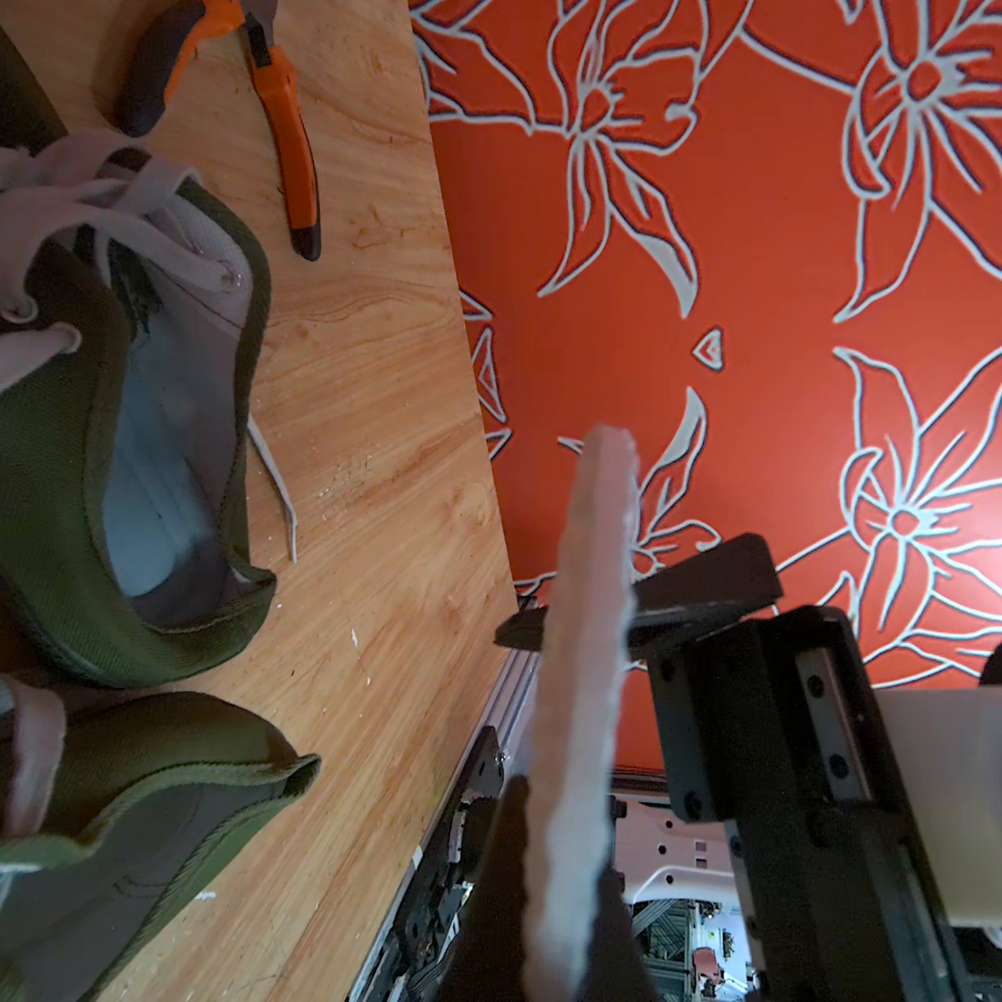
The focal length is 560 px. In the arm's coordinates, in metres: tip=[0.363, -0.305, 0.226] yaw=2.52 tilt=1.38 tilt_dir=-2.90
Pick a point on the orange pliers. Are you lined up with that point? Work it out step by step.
Orange pliers: pixel (139, 98)
Going straight down, the gripper lands at: (15, 784)
Offset right in the picture ≈ 0.008 m
Offset up in the picture ≈ 0.248 m
Picture right, in the arm's axes = (cos(yaw), sin(yaw)) = (cos(2.52), sin(2.52)) = (-0.813, 0.582)
Picture up, in the arm's axes = (-sin(yaw), cos(yaw)) = (-0.582, -0.813)
Move = offset right × picture right + offset up × picture up = 0.008 × (-0.813, 0.582) + 0.248 × (-0.582, -0.813) = (-0.151, -0.197) m
Goal = tip + move = (0.363, -0.305) + (-0.151, -0.197) = (0.212, -0.502) m
Distance to move = √((-0.151)² + (-0.197)²) = 0.248 m
Lined up (within 0.02 m)? 0.248 ≥ 0.02, so no
